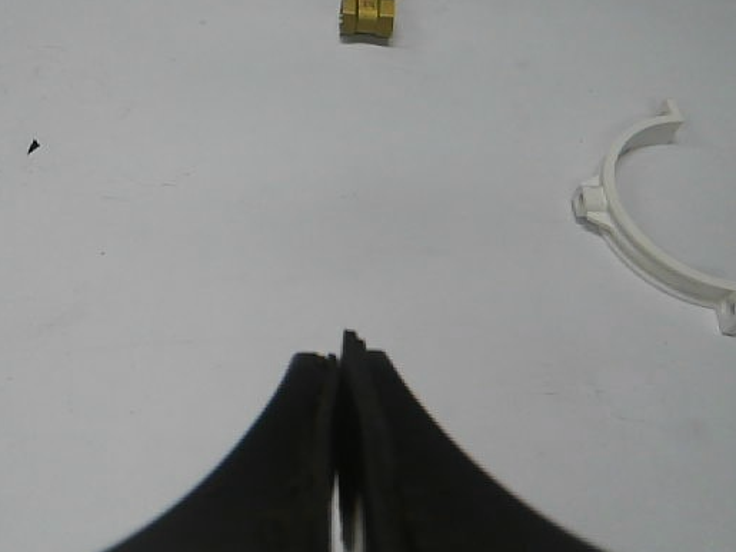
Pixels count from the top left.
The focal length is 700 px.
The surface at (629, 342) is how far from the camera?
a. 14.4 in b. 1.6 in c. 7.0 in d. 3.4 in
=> a. 14.4 in
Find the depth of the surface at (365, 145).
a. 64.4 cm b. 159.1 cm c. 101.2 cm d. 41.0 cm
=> d. 41.0 cm
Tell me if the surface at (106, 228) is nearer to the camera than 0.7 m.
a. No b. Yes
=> b. Yes
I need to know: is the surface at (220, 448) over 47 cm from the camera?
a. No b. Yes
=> a. No
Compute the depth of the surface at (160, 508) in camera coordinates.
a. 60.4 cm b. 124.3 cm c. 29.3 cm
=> c. 29.3 cm
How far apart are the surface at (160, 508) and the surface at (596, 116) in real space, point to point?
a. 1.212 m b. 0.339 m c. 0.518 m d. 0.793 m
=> b. 0.339 m
